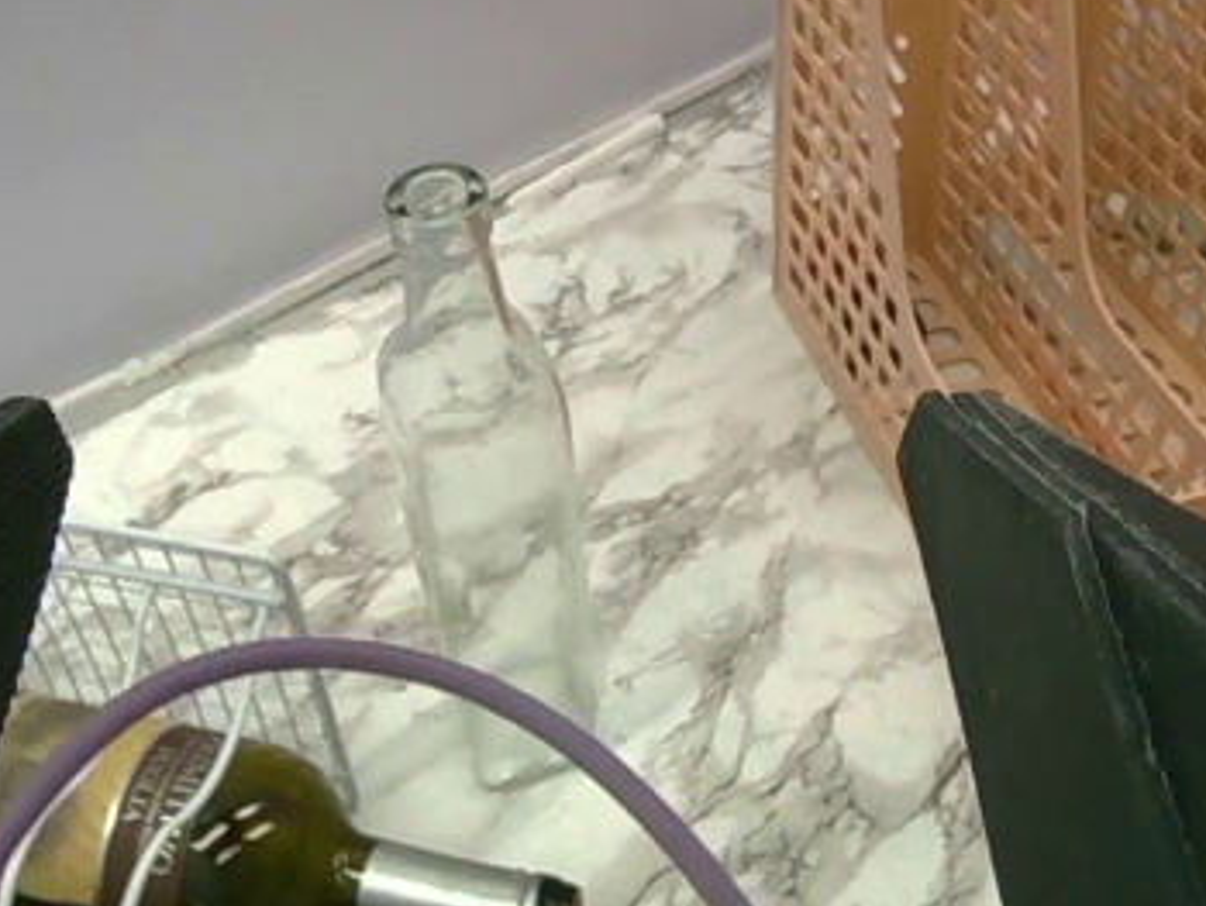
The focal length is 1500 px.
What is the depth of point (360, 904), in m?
0.477
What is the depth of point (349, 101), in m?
0.793
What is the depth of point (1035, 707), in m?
0.116
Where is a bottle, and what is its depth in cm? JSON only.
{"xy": [477, 425], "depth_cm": 45.6}
